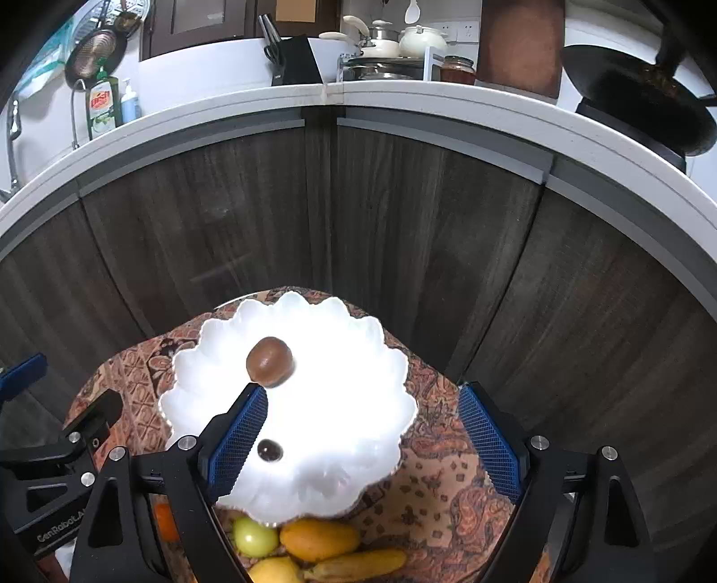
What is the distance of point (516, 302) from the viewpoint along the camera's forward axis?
277mm

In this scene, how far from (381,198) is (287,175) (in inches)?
7.22

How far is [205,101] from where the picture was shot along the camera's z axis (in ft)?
0.85

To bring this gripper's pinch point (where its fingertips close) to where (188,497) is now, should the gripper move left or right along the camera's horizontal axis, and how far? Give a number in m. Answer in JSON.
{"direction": "left", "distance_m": 0.044}

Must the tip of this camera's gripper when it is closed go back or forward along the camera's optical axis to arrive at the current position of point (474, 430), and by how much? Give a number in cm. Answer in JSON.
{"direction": "back", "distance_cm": 3.6}

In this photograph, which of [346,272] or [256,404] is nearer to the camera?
[256,404]

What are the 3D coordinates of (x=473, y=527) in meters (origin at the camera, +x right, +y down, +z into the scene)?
(0.119, 0.234, 0.209)

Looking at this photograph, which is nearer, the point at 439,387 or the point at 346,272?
the point at 439,387

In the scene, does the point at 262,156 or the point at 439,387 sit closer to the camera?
the point at 439,387

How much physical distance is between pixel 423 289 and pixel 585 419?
29.3 centimetres

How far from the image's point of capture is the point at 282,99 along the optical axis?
327 mm

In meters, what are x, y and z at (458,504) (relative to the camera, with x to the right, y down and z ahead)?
(0.105, 0.212, 0.232)

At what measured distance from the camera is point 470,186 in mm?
261

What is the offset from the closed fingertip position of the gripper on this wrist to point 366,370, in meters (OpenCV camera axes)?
(0.004, 0.039, 0.202)

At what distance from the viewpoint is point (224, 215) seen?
41.4 centimetres

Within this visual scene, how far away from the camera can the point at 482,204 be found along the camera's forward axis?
259 mm

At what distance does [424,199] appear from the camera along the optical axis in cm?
32.2

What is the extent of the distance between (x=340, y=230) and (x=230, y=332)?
296 mm

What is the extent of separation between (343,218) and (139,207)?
1.200 feet

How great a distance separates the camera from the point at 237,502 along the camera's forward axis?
189 millimetres

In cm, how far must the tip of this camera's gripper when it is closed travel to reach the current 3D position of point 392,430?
15.9

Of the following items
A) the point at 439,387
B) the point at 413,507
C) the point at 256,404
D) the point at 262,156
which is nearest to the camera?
the point at 256,404

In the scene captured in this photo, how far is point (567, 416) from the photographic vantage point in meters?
0.25

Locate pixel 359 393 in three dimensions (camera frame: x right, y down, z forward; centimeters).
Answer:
(-0.3, 10.2, 32.3)

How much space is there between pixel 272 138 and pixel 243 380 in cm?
37.9

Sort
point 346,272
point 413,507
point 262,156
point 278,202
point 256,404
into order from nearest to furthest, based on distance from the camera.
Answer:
1. point 256,404
2. point 413,507
3. point 262,156
4. point 278,202
5. point 346,272

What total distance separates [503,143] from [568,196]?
0.08m
